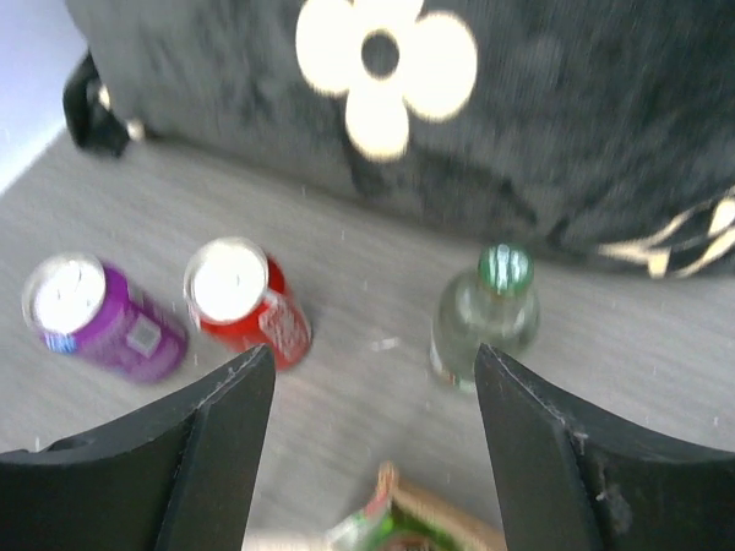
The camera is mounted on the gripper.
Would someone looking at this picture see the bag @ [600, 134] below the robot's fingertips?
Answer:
no
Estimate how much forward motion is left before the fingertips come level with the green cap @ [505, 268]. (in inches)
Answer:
3.1
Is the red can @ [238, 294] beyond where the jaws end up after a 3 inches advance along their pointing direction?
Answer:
yes
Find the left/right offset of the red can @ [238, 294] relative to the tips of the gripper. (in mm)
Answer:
left 85
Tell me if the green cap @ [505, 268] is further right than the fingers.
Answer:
yes
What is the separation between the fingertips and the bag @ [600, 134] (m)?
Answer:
0.188
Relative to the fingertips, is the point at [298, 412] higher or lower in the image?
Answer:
lower
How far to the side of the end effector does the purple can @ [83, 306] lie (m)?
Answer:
left 0.184
